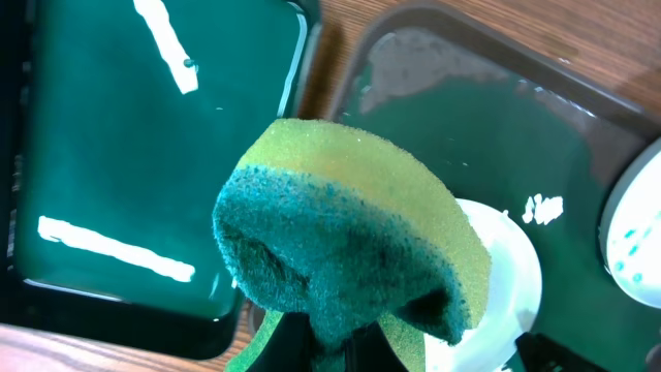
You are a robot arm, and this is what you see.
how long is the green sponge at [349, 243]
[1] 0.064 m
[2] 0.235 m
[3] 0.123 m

1

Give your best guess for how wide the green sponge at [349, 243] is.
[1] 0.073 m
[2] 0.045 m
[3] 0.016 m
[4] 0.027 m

2

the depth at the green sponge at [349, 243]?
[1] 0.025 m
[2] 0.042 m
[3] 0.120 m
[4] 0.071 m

4

